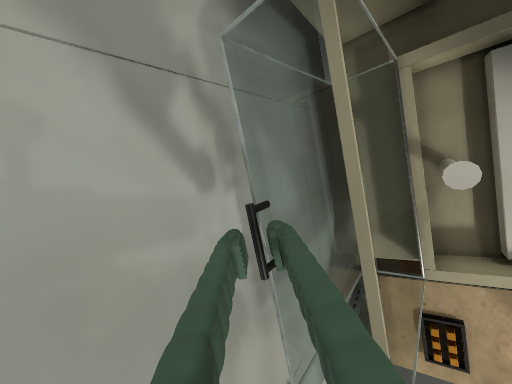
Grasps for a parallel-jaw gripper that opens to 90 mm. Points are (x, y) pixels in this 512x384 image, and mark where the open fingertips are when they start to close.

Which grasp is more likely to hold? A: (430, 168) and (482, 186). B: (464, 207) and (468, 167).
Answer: A

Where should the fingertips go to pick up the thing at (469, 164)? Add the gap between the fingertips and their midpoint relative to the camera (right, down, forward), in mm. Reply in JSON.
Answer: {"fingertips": [[439, 186], [479, 158]], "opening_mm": 68, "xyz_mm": [351, -33, 376]}

